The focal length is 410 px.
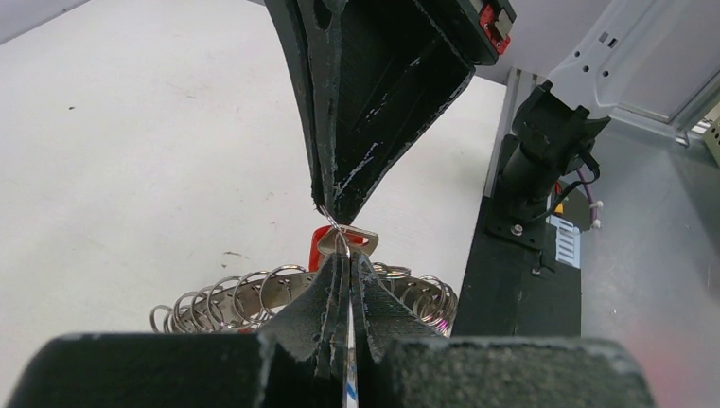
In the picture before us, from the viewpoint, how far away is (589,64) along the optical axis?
0.401 metres

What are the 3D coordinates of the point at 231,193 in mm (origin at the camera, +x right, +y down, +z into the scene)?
(-148, -12, 471)

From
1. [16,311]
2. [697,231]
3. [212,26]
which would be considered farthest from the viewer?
[212,26]

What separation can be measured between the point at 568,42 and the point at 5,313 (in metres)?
0.819

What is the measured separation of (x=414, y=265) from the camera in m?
0.448

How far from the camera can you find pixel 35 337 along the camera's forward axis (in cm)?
33.8

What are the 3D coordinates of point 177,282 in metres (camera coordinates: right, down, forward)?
(-0.176, 0.076, 0.391)

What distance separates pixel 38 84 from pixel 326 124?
57.3 centimetres

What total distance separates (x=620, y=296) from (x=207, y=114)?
0.557 meters

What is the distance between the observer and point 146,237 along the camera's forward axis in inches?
16.42

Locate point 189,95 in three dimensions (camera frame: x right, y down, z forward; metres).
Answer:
(-0.236, -0.150, 0.566)

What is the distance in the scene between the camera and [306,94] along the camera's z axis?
15.6 centimetres

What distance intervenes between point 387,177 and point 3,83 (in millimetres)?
511

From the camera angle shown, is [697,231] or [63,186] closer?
[63,186]

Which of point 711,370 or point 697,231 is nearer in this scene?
point 711,370

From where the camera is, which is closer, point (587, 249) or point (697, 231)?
point (587, 249)

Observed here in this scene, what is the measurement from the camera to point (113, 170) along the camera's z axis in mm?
464

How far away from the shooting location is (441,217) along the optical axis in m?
0.497

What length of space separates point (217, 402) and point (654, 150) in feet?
2.655

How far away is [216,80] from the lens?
0.593m

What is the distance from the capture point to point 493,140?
60.7 centimetres

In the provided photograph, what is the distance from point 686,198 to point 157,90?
77.2cm

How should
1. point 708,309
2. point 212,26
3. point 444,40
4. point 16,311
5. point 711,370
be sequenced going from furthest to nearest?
point 212,26
point 708,309
point 711,370
point 16,311
point 444,40
